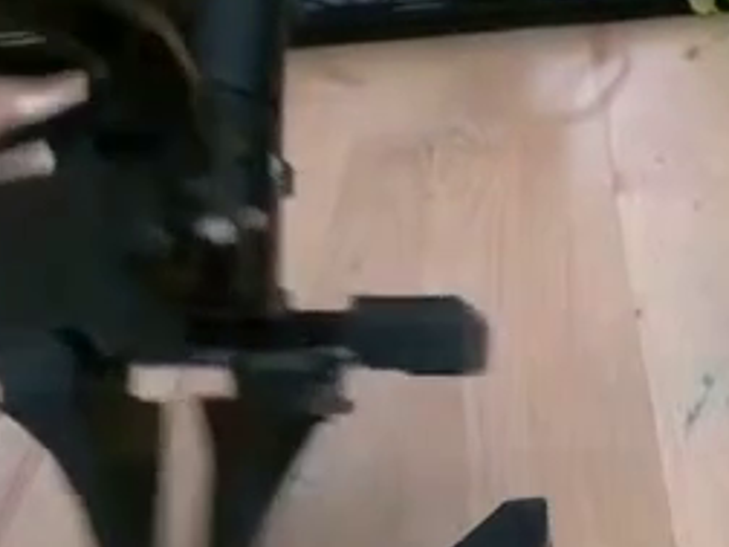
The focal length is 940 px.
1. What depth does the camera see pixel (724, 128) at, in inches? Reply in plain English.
Pixel (724, 128) appears at a camera distance of 19.3in.
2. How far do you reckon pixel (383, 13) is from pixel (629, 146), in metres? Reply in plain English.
Straight-line distance, pixel (383, 13) to pixel (629, 146): 0.219m.
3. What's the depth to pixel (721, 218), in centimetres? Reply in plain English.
From the viewpoint of this photo, pixel (721, 218) is 42.7cm away.
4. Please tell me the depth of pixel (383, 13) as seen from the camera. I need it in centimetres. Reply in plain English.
The estimated depth of pixel (383, 13) from the camera is 64.3cm.
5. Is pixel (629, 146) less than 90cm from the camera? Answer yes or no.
Yes.
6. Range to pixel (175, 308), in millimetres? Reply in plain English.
Pixel (175, 308) appears at a camera distance of 275mm.
